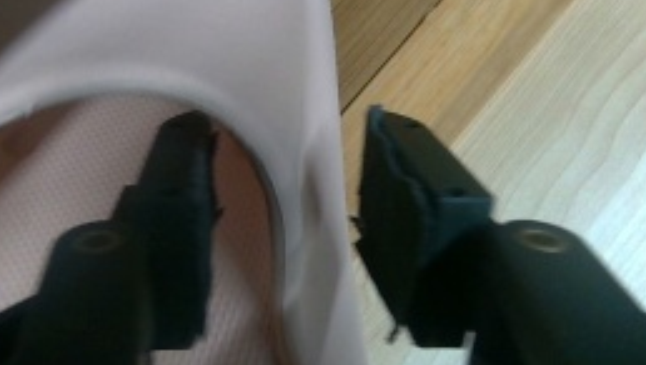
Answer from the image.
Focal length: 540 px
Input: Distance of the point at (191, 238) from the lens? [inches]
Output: Close to 3.2 in.
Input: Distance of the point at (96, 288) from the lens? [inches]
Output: Close to 2.5 in.
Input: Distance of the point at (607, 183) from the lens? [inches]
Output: Close to 13.7 in.
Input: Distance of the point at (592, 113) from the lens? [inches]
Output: Close to 14.1 in.
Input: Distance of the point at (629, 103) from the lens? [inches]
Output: Close to 14.2 in.
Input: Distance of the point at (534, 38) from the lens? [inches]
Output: Close to 14.5 in.
